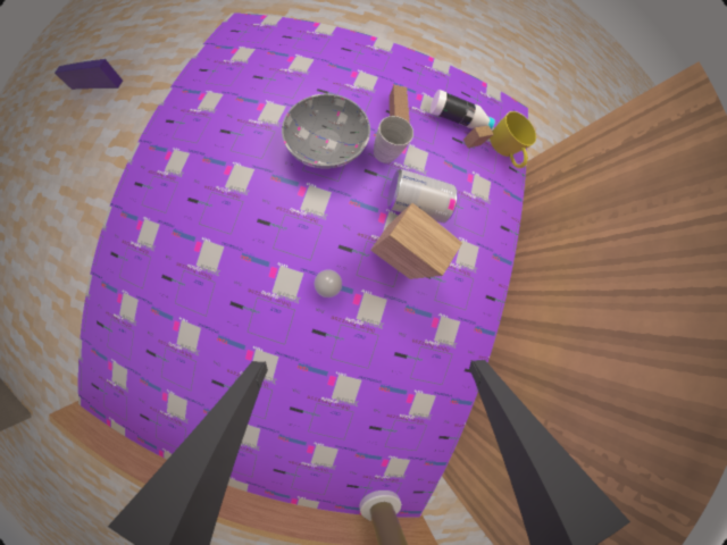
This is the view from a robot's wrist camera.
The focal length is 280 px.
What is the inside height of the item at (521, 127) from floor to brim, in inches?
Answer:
3 inches.
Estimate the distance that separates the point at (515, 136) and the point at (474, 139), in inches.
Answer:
6 inches.
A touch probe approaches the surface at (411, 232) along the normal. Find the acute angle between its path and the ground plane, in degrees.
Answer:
90°.
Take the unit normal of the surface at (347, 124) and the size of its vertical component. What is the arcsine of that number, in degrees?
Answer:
51°.
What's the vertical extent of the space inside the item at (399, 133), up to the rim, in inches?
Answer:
3 inches.
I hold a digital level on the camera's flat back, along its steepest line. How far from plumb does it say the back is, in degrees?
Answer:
81°.
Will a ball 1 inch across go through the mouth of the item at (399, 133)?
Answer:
Yes.
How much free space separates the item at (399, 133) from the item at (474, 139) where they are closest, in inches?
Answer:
6 inches.
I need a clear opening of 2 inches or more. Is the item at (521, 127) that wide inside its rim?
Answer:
Yes.
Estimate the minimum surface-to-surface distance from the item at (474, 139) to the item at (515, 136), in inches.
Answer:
1 inch.
